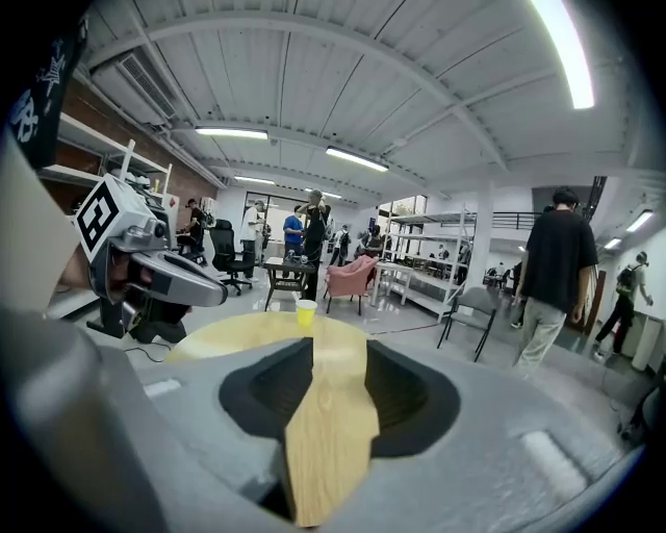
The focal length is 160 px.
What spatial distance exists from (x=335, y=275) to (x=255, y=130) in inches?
102.71

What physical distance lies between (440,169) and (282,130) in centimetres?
326.7

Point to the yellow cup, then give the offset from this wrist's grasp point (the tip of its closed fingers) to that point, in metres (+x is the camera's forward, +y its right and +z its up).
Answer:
[305,311], offset (0.410, -0.094, -0.110)

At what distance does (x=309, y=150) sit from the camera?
9.909 ft

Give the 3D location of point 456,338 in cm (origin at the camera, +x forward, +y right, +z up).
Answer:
(182.1, 174.5, -108.5)

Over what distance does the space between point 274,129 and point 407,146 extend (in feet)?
7.93

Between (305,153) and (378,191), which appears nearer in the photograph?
(305,153)

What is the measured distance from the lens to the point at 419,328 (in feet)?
6.94

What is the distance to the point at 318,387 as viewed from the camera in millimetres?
287

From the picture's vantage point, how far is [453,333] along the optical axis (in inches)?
77.94

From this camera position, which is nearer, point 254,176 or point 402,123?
point 402,123

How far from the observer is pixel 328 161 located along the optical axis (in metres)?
3.48

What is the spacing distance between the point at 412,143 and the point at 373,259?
218.7 centimetres

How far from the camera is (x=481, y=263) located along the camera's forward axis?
2.16 meters

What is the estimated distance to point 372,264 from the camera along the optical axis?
2.34 meters

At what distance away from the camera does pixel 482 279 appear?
7.029ft

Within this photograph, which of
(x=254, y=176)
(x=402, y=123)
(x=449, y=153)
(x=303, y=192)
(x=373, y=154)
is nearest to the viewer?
(x=402, y=123)

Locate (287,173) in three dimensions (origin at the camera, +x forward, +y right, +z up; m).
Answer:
(4.169, -1.395, 2.657)
